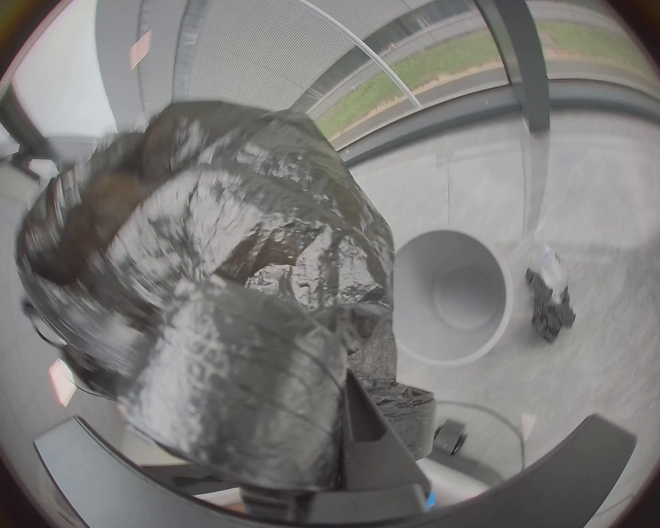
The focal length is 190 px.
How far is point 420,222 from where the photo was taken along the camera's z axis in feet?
1.80

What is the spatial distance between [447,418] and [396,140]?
0.93 m

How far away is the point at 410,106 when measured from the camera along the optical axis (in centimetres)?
51.5

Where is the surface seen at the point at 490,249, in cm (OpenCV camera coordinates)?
(22.2, -2.2, 21.2)

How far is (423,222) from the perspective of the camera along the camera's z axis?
21.14 inches

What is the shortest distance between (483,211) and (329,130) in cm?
67.6

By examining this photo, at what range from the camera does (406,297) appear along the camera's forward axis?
39.2 centimetres

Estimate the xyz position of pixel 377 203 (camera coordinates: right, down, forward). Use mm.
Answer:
(182, -232, 691)

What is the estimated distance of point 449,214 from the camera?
1.560ft

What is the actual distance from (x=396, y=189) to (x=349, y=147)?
350 mm

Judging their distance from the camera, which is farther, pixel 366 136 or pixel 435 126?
pixel 366 136

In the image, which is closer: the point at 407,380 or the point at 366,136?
the point at 407,380

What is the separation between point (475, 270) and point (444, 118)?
0.48m

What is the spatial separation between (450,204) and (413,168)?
0.646 ft

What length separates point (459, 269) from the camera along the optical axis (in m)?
0.43

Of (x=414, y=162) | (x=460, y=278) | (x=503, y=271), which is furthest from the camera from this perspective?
(x=414, y=162)

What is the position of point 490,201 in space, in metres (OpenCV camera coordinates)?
(0.415, -0.165, 0.384)

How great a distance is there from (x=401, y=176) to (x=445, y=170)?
166mm

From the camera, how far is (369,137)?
2.277ft

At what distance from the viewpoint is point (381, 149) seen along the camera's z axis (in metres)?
0.68

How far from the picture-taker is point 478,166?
0.41 m

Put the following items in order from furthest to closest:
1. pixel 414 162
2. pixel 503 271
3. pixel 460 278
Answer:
pixel 414 162 > pixel 460 278 > pixel 503 271

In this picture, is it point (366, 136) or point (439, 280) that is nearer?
point (439, 280)
